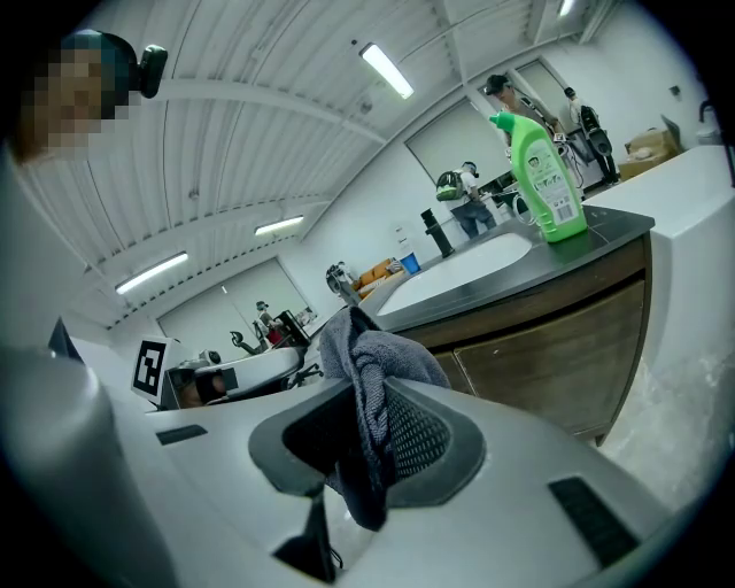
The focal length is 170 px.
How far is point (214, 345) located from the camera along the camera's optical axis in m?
3.009

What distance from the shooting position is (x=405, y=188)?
322.9cm

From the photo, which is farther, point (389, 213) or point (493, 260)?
point (389, 213)

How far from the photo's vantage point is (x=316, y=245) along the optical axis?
4.910m

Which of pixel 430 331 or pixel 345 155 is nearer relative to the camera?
pixel 430 331

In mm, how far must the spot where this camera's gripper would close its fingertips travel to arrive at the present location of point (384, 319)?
306

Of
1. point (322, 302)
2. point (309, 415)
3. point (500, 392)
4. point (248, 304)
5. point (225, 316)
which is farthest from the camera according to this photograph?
point (322, 302)

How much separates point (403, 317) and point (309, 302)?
4.954 metres

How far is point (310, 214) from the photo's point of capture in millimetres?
4274

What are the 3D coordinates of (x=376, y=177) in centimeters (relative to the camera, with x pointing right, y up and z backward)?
(17.2, 251.7, -338.5)

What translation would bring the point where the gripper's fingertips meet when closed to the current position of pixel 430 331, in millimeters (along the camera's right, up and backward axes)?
(120, -17, -196)

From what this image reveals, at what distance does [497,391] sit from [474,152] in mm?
3823

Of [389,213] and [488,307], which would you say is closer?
[488,307]

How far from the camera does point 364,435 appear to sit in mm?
89

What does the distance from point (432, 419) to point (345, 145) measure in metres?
3.685

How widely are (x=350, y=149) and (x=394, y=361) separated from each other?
384.7 cm

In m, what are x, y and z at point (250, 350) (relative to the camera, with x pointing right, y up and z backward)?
(-1.444, -0.717, -1.847)

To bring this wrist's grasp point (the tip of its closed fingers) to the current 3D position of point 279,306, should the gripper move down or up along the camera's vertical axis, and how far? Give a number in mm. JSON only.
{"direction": "down", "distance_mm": 305}

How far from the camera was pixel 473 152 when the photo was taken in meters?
2.353

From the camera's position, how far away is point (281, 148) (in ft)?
6.048

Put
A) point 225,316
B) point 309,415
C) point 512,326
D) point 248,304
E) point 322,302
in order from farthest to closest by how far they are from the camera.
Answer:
point 322,302, point 248,304, point 225,316, point 512,326, point 309,415

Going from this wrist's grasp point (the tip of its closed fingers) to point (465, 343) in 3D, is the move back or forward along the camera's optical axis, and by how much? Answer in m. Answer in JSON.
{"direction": "forward", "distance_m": 0.182}

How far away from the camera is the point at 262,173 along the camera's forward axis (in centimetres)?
204.6

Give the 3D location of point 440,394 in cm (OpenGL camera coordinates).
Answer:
(3.4, -4.8, -7.2)

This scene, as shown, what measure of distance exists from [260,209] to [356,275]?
2.791 m

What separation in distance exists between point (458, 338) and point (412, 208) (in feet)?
11.929

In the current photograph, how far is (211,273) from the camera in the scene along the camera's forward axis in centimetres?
325.3
